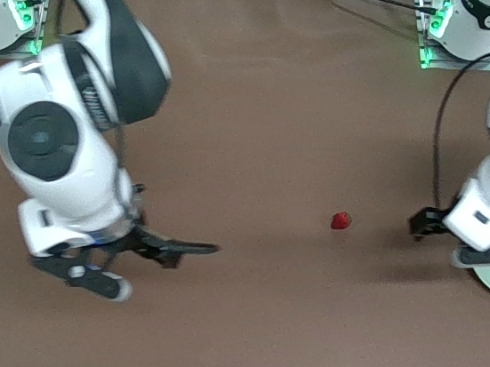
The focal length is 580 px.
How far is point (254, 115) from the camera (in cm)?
120.7
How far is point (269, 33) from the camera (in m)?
1.256
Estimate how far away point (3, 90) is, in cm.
55.3
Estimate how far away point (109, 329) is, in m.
1.063
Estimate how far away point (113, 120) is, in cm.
58.9
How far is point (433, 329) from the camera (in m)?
1.063
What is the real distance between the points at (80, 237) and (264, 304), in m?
0.516
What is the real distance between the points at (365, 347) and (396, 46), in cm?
66.6
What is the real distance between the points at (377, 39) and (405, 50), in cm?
6.4
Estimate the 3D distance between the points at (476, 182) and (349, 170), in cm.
42.7
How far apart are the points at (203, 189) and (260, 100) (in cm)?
23.2
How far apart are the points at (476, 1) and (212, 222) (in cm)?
66.9
